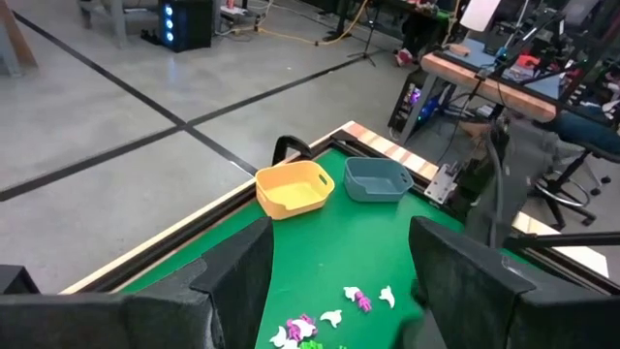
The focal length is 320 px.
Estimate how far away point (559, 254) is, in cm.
72.5
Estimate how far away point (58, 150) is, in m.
1.936
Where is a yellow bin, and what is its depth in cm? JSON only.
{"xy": [295, 183], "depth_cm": 72.1}
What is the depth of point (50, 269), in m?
1.370
